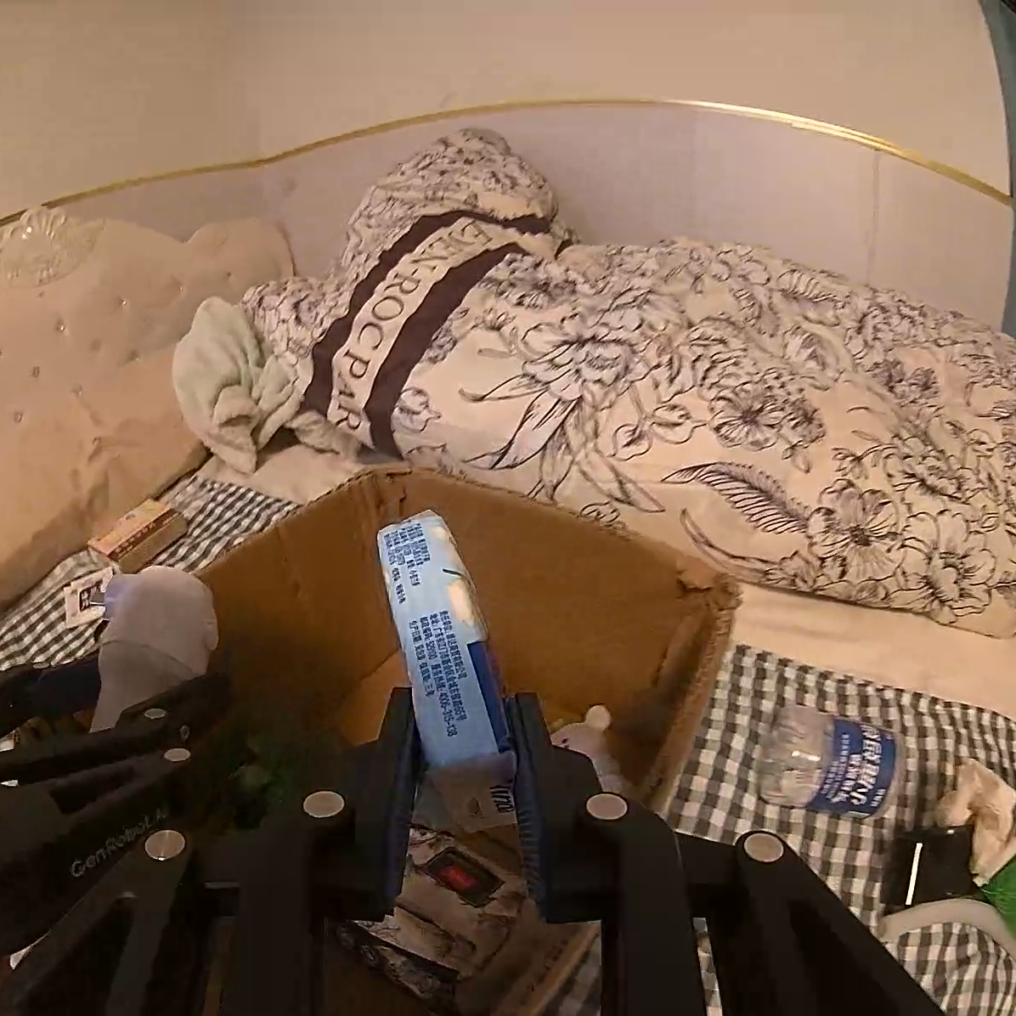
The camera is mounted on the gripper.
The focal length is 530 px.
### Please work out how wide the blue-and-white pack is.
1.8 centimeters

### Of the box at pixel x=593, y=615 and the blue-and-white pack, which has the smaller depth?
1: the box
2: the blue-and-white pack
2: the blue-and-white pack

